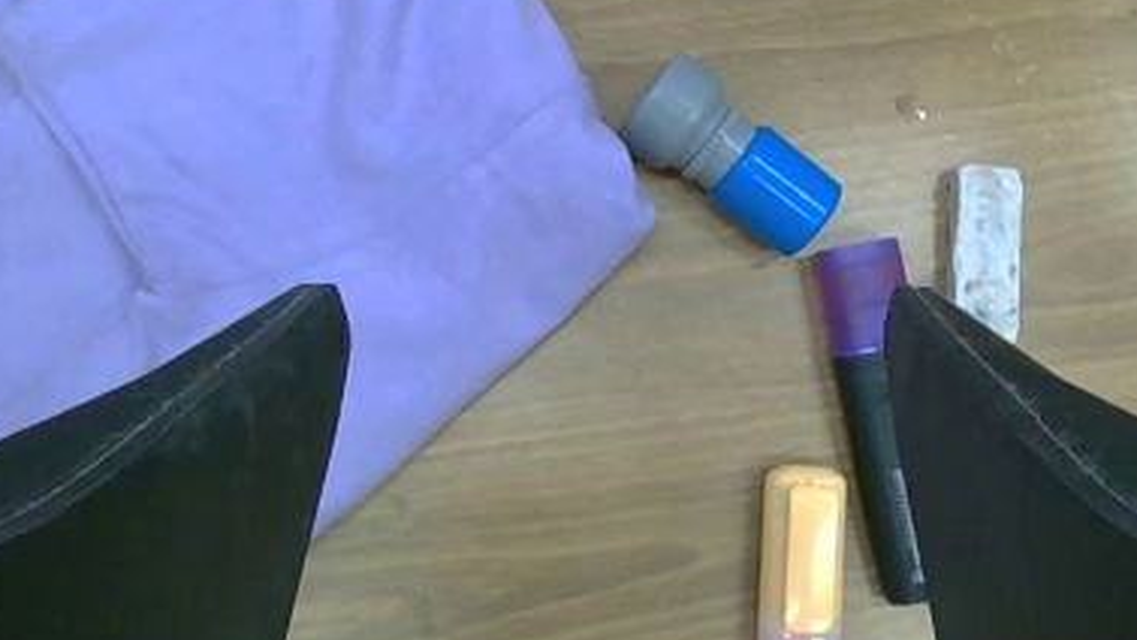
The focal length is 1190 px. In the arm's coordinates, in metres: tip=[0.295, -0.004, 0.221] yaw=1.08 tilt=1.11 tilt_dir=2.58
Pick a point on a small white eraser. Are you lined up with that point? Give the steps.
Small white eraser: pixel (987, 218)
Where the gripper would land if it went straight down: (541, 391)
Offset right in the picture ≈ 0.134 m
Offset up in the picture ≈ 0.052 m
Picture right, in the arm's axes = (cos(yaw), sin(yaw)) = (cos(1.08), sin(1.08)) = (0.471, 0.882)
Picture up, in the arm's axes = (-sin(yaw), cos(yaw)) = (-0.882, 0.471)
Move = offset right * picture right + offset up * picture up = 0.134 * (0.471, 0.882) + 0.052 * (-0.882, 0.471) = (0.017, 0.143) m
Goal = tip + move = (0.295, -0.004) + (0.017, 0.143) = (0.312, 0.139) m
Distance to move = sqrt(0.017^2 + 0.143^2) = 0.144 m
Lined up (within 0.02 m)? 0.144 >= 0.02, so no
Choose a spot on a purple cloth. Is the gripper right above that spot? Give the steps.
Purple cloth: pixel (263, 61)
Where the gripper would land if it went straight down: (541, 391)
Offset right in the picture ≈ -0.078 m
Offset up in the picture ≈ 0.085 m
Picture right, in the arm's axes = (cos(yaw), sin(yaw)) = (cos(1.08), sin(1.08)) = (0.471, 0.882)
Picture up, in the arm's axes = (-sin(yaw), cos(yaw)) = (-0.882, 0.471)
Move = offset right * picture right + offset up * picture up = -0.078 * (0.471, 0.882) + 0.085 * (-0.882, 0.471) = (-0.112, -0.029) m
Goal = tip + move = (0.295, -0.004) + (-0.112, -0.029) = (0.183, -0.033) m
Distance to move = sqrt((-0.112)^2 + (-0.029)^2) = 0.116 m
Lined up (within 0.02 m)? 0.116 >= 0.02, so no
